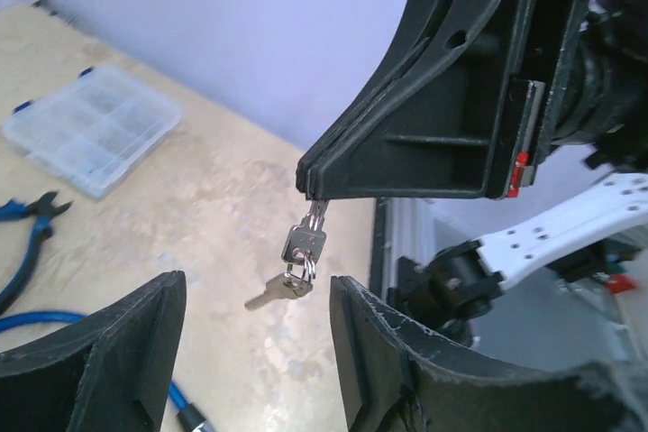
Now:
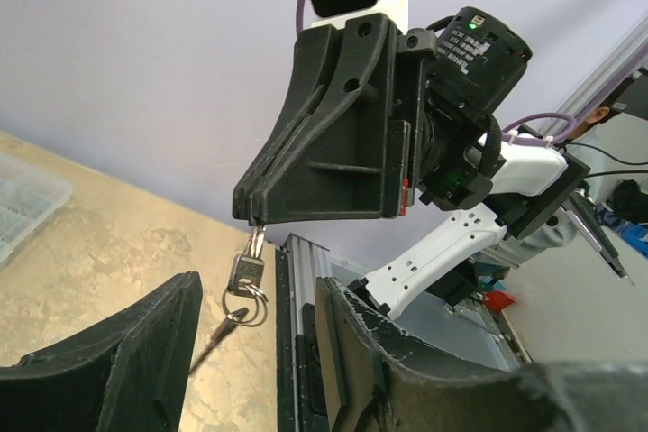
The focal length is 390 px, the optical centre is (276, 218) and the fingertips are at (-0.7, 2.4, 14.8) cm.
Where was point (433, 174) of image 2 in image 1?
[606, 135]
